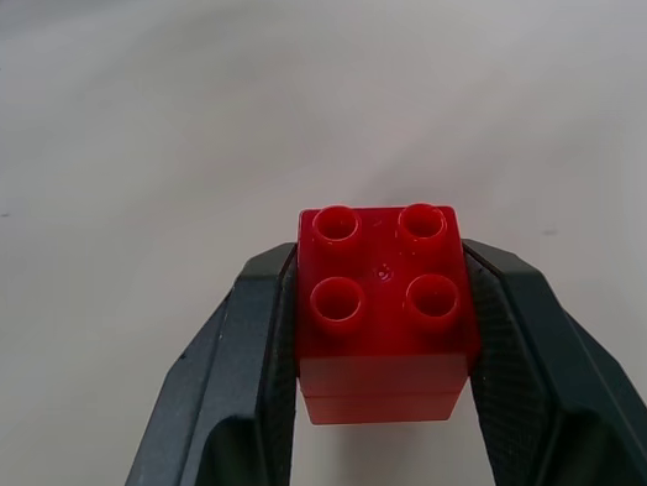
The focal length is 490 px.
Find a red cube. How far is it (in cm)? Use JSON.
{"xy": [384, 312], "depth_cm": 8.1}
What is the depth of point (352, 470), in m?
0.098
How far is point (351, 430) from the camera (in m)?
0.103
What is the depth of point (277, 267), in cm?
7.8
